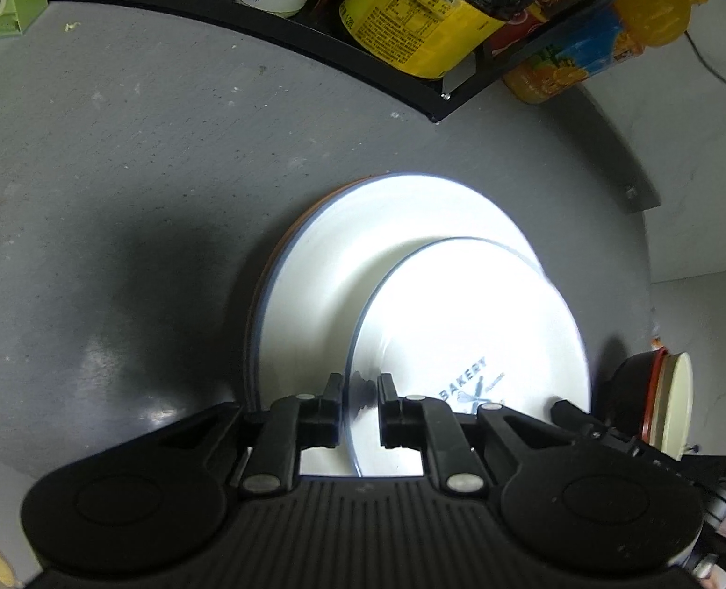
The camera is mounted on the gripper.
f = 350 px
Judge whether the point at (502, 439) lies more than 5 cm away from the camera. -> Yes.
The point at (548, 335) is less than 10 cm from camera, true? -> No.
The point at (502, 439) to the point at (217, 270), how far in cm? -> 14.1 cm.
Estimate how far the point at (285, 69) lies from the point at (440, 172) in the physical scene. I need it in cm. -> 13.0 cm.
